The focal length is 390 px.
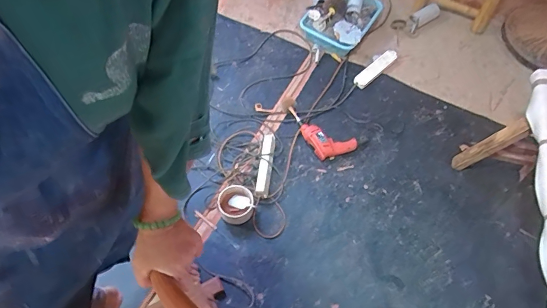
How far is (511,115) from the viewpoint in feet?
5.142

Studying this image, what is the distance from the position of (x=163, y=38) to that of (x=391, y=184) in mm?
1306

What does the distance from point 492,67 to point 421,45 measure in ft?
1.073

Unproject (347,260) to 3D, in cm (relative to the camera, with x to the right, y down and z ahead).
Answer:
(25.3, 36.4, 131.9)

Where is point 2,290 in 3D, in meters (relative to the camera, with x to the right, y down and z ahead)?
(-0.415, 0.209, 0.599)

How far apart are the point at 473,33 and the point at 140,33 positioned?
6.511ft

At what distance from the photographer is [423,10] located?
1.894m

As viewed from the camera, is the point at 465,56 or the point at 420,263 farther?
the point at 465,56

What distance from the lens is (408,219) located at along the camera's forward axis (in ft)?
4.558

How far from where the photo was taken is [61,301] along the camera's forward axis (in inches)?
26.89

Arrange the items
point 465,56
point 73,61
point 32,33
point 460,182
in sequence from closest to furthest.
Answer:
point 32,33 → point 73,61 → point 460,182 → point 465,56

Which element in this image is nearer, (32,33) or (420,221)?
(32,33)

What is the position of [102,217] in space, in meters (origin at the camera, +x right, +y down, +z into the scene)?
(-0.288, 0.107, 0.659)

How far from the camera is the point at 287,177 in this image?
147.7cm

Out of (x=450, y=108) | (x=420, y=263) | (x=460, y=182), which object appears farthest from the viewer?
(x=450, y=108)

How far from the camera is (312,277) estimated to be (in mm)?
1282

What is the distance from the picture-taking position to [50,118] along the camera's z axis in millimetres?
265

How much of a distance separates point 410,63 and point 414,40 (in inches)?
5.24

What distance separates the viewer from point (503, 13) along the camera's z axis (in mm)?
1915

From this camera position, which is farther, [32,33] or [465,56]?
[465,56]

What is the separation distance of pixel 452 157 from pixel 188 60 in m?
1.414

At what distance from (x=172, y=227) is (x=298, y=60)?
131.6 cm

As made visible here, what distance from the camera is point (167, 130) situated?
33.3 cm
